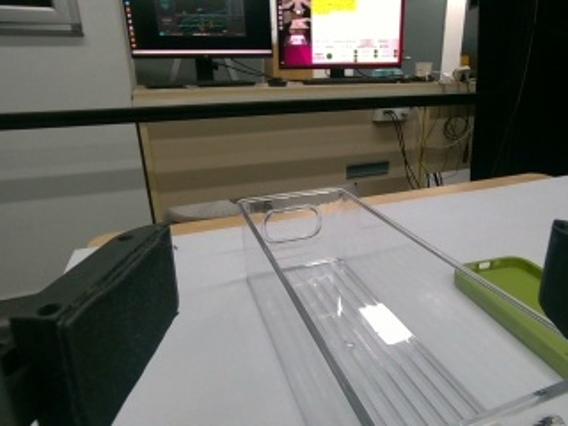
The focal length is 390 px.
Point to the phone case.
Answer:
[524,297]

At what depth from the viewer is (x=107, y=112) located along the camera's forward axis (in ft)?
3.407

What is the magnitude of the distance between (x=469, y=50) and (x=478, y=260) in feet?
8.323

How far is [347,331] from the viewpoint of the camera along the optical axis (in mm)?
277

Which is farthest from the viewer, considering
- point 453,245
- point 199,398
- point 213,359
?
point 453,245

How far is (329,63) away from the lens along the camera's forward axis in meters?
1.831

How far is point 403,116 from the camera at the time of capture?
1.621 m

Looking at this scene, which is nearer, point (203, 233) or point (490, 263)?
point (490, 263)

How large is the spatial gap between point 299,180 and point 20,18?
3.365 feet

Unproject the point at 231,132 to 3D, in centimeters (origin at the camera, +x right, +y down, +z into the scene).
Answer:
(-19.3, -30.2, 146.3)

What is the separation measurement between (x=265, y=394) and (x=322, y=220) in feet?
0.551

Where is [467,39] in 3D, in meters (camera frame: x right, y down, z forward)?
(1.215, -1.146, 2.436)

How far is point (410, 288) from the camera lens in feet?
0.862

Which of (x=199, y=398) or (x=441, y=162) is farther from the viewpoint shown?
(x=441, y=162)

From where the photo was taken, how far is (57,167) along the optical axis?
130.8 cm

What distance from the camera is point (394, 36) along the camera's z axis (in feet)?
5.878

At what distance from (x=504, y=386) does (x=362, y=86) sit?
147.2 cm

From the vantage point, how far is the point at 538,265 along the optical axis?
0.350 meters
